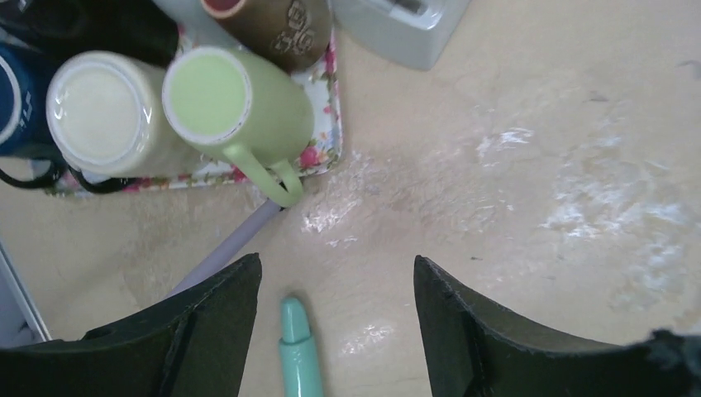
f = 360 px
<question>Which horizontal direction in the image must a gripper holding the black mug near (x=69, y=28) go to deliver it to the green mug near (x=240, y=112), right or left?</question>
<answer>right</answer>
<question>Which way, left or right, would I slide the gripper in a photo edit to move it away from the black mug near (x=69, y=28)?</question>
<answer>right</answer>
<question>Is the green mug near (x=240, y=112) farther from the right or left edge of the photo?</question>
<answer>right</answer>
<question>Treated as a south-up map, would the green mug near (x=240, y=112) lie to the north of the black mug near (x=69, y=28)?</question>
<answer>yes</answer>
